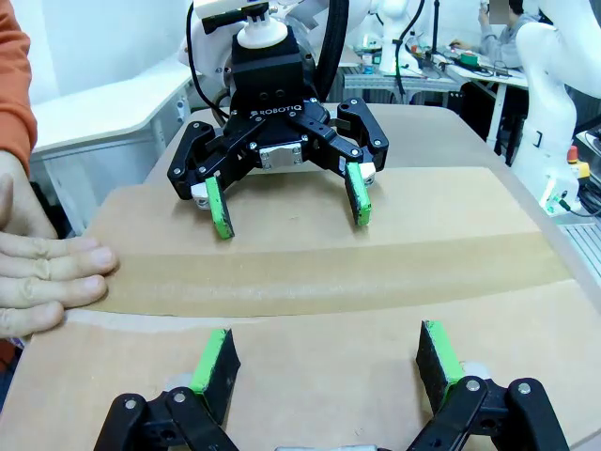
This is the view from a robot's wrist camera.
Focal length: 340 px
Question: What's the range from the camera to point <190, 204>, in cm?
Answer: 25.2

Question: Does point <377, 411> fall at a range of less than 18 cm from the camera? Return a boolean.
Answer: true

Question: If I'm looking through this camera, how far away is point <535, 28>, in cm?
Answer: 46.2

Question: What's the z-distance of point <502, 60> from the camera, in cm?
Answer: 159.2

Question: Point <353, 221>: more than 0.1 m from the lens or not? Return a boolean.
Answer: true

